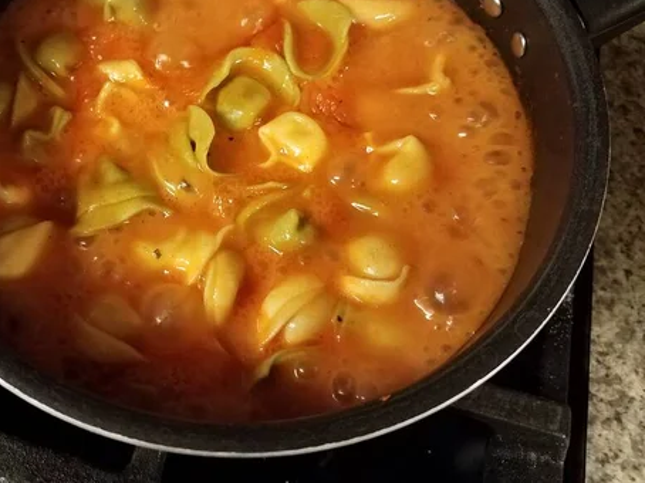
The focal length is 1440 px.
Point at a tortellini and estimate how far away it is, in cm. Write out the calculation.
Position in the image: (181, 252)
Edges: (139, 259), (220, 245)
Apparent size = √((220 − 139)² + (259 − 245)²) = 82 px
Actual size ≈ 2.8 cm
Depth = focal length × actual size / apparent size = 1440 × 2.8 / 82 = 49.2 cm
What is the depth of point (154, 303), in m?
0.483
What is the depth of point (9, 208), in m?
0.500
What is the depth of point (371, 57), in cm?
53.7
